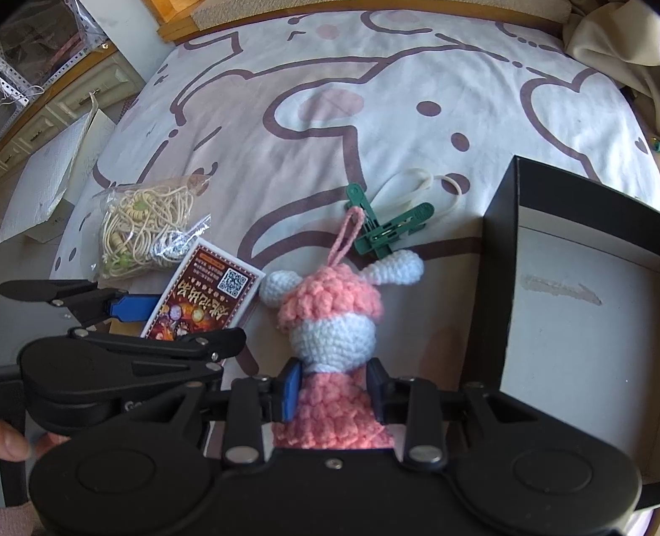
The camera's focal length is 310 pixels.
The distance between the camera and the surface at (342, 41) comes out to 30cm.
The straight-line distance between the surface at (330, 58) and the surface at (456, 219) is 23cm.
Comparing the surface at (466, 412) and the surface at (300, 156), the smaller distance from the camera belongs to the surface at (466, 412).
